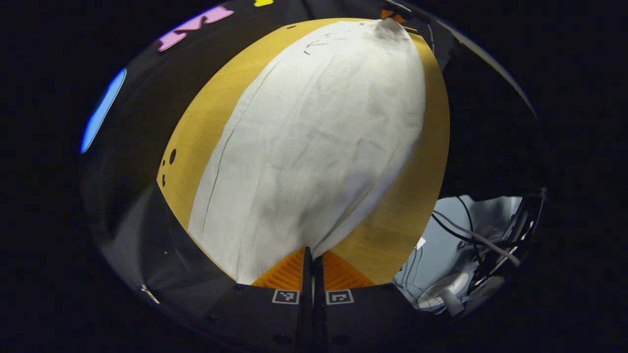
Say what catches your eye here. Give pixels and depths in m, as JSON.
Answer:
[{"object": "round wooden table", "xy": [422, 195], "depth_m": 0.145}]

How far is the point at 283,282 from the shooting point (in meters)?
0.08

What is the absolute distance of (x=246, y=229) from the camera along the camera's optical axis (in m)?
0.20

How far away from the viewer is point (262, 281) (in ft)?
0.27

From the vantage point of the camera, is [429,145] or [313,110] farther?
[313,110]

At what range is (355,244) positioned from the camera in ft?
0.52

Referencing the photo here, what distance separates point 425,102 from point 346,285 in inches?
10.10

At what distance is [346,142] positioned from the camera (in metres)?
0.18

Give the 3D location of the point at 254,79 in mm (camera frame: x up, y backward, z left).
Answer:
(261, -271, 135)

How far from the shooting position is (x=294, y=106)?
0.22 m

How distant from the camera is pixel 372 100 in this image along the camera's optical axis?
0.587 feet

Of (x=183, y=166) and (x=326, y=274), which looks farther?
(x=183, y=166)

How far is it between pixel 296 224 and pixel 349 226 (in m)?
0.06

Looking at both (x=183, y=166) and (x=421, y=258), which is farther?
(x=421, y=258)

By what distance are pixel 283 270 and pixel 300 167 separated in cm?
13.2

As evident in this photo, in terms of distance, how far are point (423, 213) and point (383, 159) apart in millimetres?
84

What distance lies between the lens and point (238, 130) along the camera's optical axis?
24.5 cm

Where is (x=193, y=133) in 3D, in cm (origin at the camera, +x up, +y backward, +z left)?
(14.0, -31.3, 32.2)
